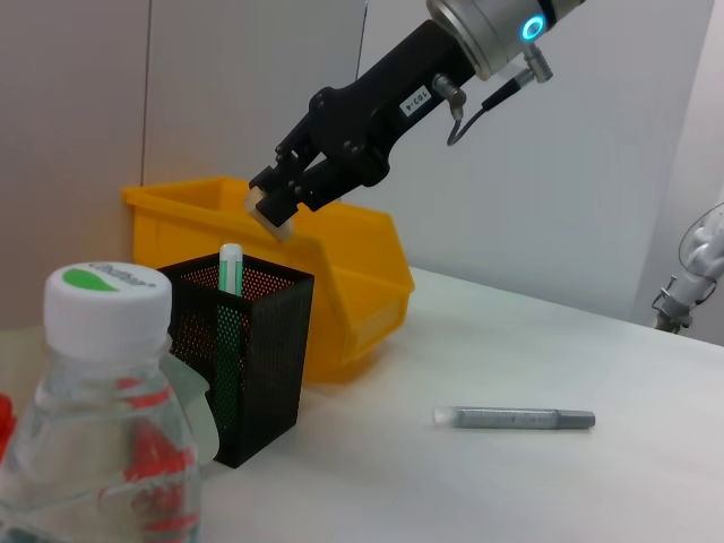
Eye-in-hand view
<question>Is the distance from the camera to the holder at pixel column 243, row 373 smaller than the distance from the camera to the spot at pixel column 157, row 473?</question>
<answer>nope</answer>
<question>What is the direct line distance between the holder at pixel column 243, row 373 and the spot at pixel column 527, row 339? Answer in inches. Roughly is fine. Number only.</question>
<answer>16</answer>
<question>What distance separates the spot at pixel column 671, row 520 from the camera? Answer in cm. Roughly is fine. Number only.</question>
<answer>43</answer>
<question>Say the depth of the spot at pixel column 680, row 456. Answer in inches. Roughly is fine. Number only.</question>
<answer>20</answer>
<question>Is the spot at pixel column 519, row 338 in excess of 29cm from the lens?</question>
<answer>yep</answer>
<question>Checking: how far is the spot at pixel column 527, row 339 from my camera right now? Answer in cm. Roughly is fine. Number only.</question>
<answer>71</answer>
